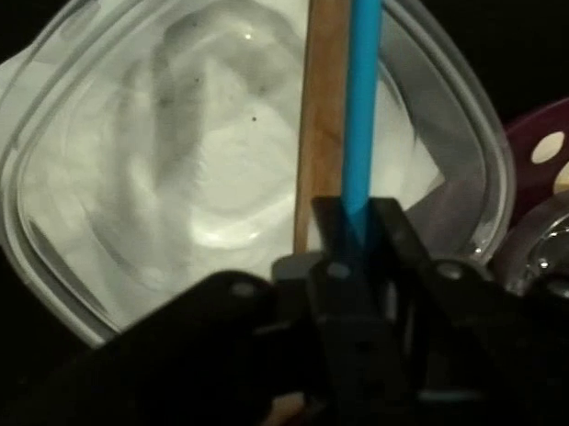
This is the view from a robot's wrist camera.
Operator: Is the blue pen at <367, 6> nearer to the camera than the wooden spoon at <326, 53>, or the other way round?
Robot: the blue pen
